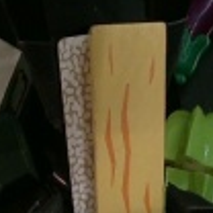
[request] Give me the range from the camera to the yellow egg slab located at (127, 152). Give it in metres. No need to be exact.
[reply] 0.12 metres
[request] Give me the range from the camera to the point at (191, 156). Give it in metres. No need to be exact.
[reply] 0.20 metres
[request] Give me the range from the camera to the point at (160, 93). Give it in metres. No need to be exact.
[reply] 0.11 metres
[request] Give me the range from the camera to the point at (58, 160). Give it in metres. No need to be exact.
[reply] 0.25 metres
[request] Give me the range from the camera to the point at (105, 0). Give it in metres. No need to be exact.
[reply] 0.28 metres
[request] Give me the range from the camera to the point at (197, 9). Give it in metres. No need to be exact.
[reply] 0.25 metres
